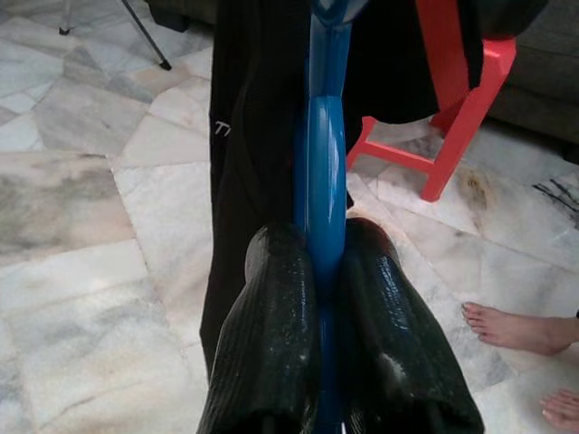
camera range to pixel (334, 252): 79 mm
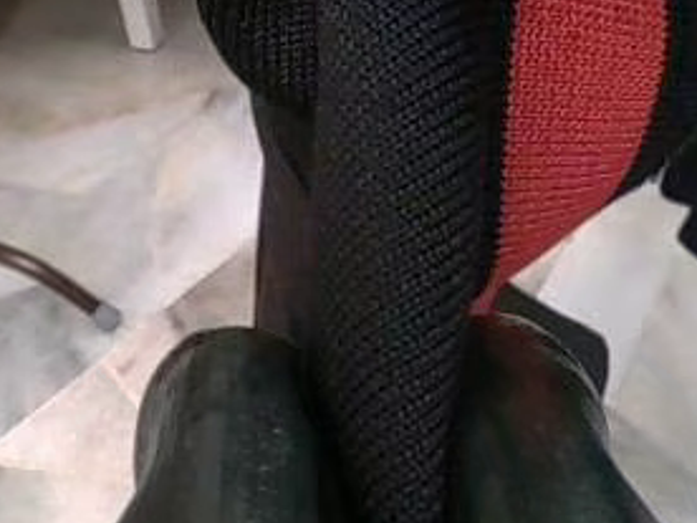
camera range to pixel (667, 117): 76 mm
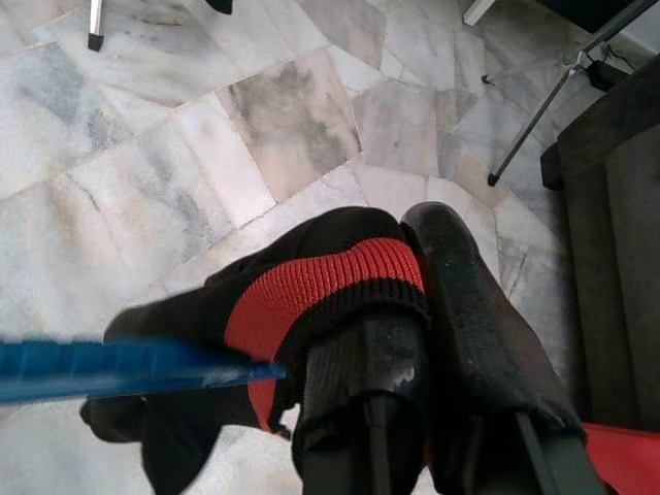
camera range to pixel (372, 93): 1163 mm
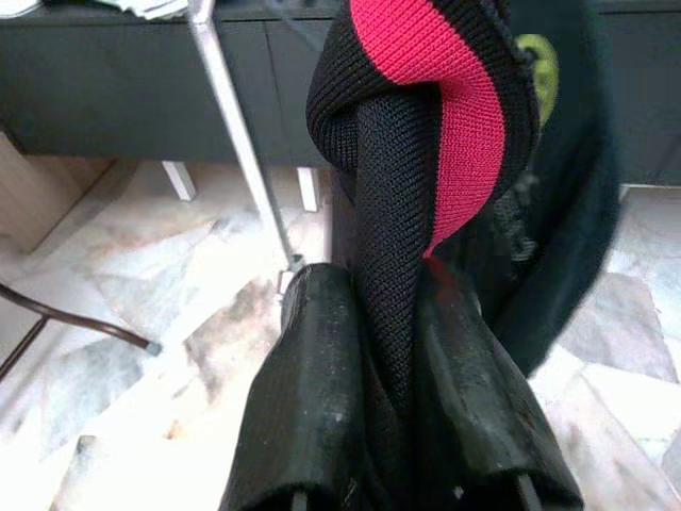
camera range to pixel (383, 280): 70 mm
